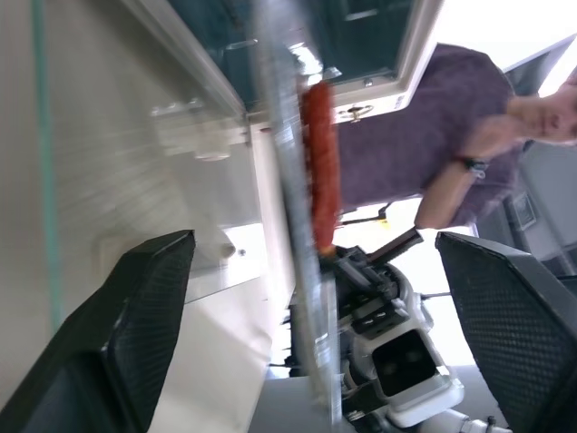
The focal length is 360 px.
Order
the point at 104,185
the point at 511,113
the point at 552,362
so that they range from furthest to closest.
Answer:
the point at 511,113 > the point at 104,185 > the point at 552,362

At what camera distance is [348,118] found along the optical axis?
1.245 feet

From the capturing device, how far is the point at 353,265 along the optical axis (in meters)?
0.24

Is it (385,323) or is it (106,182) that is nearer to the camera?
(106,182)

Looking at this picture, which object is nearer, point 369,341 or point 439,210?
point 369,341

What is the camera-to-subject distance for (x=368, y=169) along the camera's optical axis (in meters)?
0.92

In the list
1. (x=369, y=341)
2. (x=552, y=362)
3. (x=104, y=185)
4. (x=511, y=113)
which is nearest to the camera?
(x=552, y=362)

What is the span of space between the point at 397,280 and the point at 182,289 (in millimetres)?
214

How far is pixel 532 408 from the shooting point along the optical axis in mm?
64

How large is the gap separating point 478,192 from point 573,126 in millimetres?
247

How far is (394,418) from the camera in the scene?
222 millimetres

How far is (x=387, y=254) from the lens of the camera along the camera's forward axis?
0.29 m

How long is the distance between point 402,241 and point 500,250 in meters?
0.22

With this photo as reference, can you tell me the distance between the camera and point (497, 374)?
73 mm

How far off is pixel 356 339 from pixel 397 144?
2.433ft

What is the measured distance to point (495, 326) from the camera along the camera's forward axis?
0.07 metres

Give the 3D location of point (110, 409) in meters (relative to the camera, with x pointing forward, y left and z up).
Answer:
(0.061, 0.031, -0.034)

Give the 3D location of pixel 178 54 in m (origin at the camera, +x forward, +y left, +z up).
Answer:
(0.240, 0.074, 0.110)

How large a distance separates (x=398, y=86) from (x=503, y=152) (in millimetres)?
714

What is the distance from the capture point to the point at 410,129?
0.89 meters

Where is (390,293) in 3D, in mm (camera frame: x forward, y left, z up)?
(259, -74, -56)
